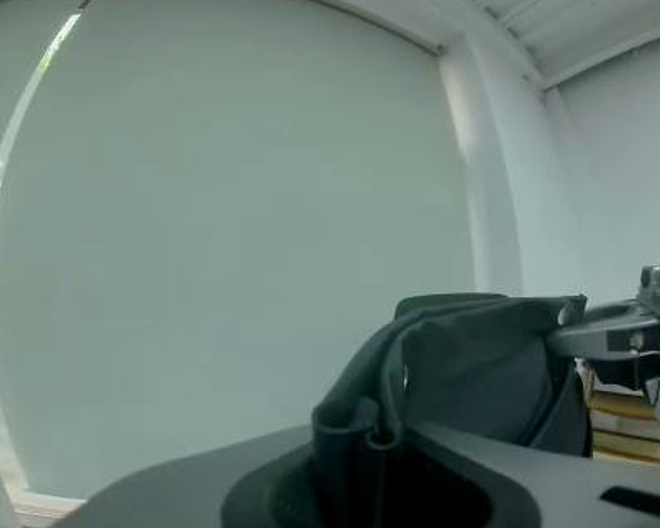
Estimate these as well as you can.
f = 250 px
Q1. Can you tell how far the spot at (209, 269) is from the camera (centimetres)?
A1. It's 68.1 cm away.

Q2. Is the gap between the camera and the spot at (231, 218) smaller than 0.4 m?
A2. no

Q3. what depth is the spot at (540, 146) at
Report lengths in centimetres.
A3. The depth is 124.4 cm.

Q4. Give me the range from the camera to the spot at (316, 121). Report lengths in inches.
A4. Estimated at 34.7 in.

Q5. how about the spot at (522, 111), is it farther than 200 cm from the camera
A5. no

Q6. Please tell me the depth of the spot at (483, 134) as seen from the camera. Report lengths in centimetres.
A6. It's about 107.2 cm away.

